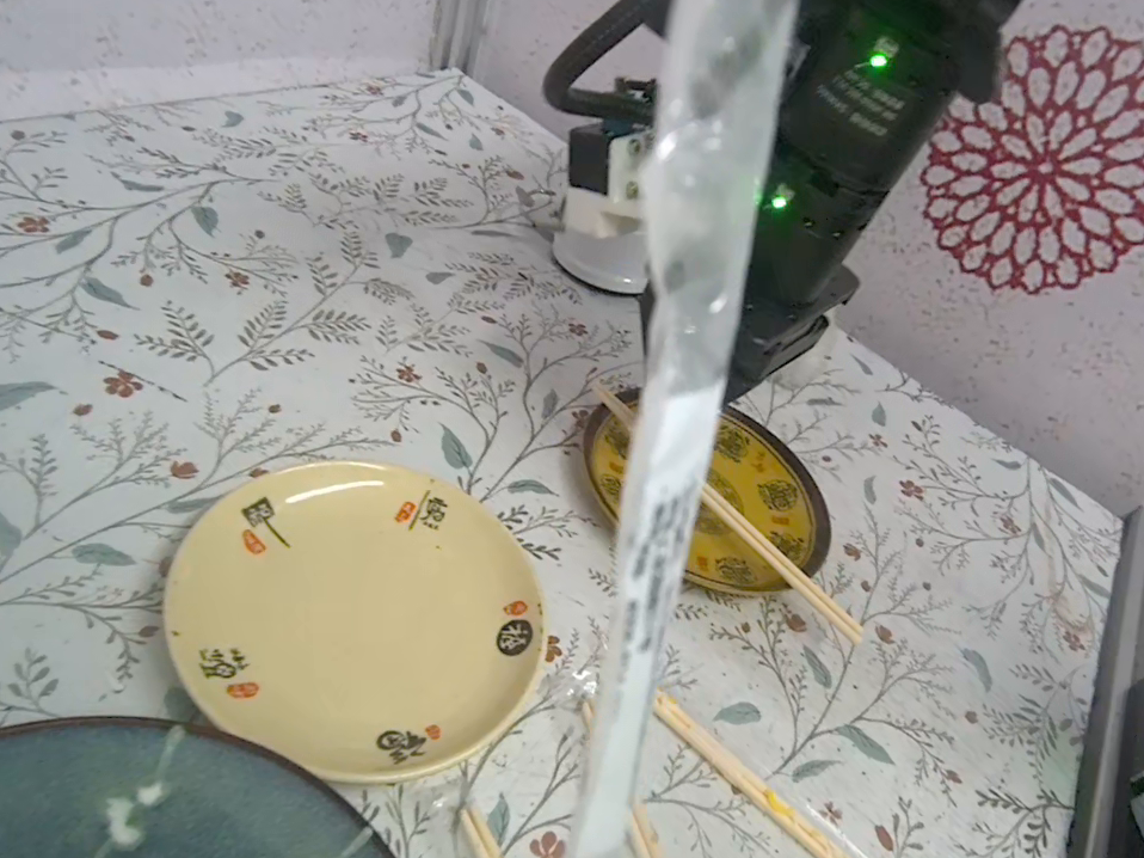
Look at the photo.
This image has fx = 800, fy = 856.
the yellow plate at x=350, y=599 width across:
14.5 cm
